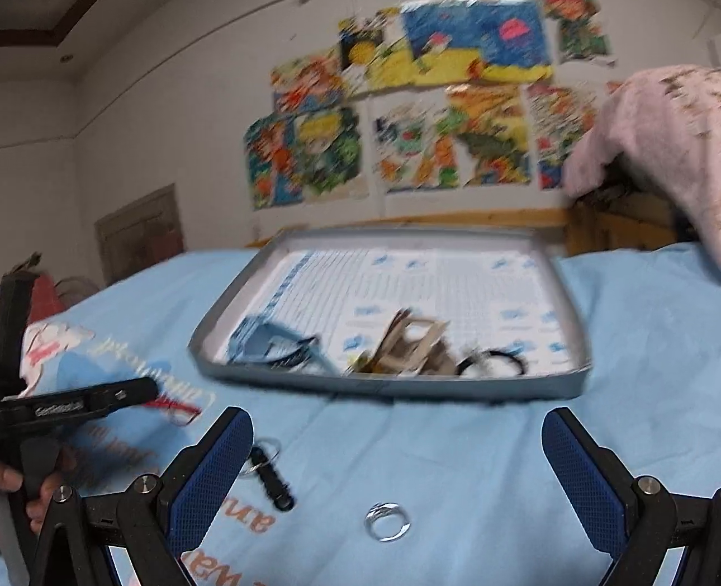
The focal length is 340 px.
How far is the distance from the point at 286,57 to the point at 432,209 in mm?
872

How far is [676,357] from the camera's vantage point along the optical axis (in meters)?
0.178

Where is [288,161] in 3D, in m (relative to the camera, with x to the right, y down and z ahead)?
(-0.289, -0.517, 1.270)

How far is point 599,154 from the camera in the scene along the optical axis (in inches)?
24.52

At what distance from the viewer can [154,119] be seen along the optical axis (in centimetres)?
141.5

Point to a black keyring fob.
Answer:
(275,481)

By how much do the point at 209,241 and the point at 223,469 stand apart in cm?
160.8

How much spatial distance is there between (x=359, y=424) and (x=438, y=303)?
163 millimetres

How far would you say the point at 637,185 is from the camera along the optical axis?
58.5 cm

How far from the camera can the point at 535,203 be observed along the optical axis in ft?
3.414

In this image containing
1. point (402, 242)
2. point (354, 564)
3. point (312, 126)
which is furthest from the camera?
point (312, 126)

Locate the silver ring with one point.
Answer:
(388, 521)

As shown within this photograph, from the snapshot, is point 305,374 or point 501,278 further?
point 501,278

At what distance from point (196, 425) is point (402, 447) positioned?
16.5cm

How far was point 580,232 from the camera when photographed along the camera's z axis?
951mm

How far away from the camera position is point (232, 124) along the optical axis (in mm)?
1293

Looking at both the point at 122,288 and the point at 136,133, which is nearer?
the point at 122,288

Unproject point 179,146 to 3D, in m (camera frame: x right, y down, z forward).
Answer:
(-0.899, -0.718, 1.410)

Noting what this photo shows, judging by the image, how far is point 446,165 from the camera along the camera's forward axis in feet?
3.611
